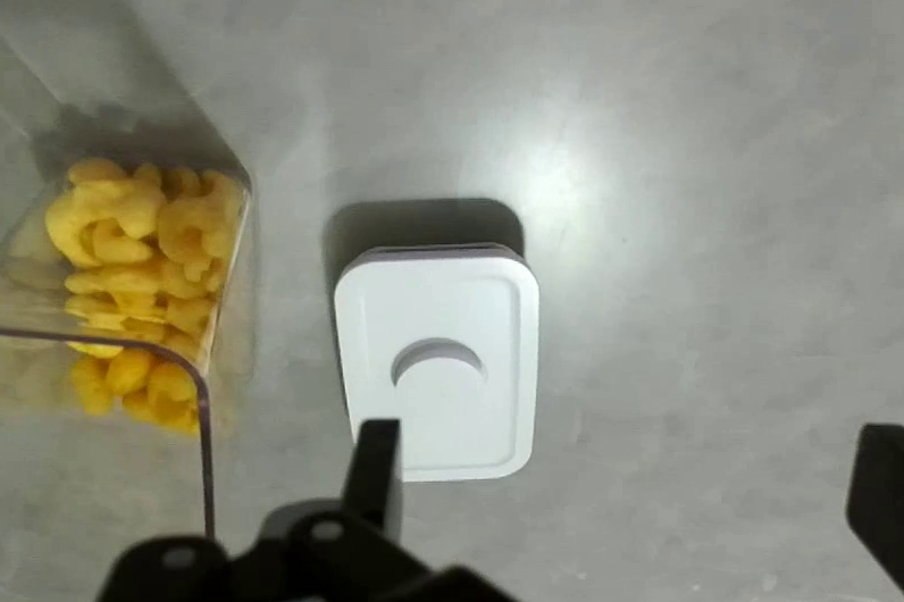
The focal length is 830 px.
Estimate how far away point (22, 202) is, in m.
0.418
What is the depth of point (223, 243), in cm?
38.2
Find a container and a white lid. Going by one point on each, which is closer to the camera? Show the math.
Container: pixel (75, 481), depth ≈ 54.6 cm
White lid: pixel (434, 302), depth ≈ 43.7 cm
Depths: 43.7 < 54.6
Answer: white lid
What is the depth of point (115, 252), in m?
0.384
